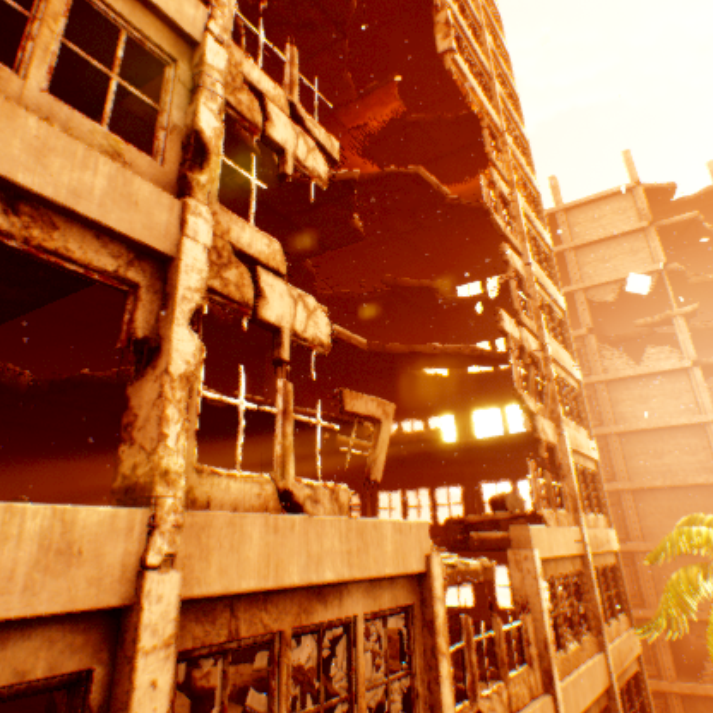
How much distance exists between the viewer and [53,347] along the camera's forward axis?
17.2 meters

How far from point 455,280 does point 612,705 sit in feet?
54.9

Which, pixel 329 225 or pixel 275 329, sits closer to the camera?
pixel 275 329

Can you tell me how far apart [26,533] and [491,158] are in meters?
18.7

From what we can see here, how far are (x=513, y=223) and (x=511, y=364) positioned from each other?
6693 millimetres

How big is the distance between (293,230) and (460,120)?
8951 mm

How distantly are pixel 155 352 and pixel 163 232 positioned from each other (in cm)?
119

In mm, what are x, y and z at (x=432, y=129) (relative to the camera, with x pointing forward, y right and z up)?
(21052, 3062, 9179)

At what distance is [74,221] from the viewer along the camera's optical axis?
15.1 feet

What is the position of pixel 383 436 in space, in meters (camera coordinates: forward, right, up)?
(12.76, 0.58, -1.70)

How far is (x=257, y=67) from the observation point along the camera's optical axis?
24.5 feet

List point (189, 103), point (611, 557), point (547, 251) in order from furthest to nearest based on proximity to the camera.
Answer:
point (547, 251)
point (611, 557)
point (189, 103)

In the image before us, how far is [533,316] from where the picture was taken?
18755 mm

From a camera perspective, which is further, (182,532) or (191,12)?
(191,12)

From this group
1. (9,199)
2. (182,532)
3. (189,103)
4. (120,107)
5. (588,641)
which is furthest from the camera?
(588,641)

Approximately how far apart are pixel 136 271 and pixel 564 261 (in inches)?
1522

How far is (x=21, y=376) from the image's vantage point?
10.5m

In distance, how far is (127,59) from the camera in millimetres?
6725

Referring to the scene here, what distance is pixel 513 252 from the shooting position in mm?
18429

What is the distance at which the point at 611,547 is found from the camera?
19.8 meters

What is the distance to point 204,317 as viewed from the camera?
606 inches

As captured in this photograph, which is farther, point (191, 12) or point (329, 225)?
point (329, 225)

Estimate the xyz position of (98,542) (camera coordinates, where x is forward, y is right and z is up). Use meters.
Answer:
(4.28, -1.93, -1.35)
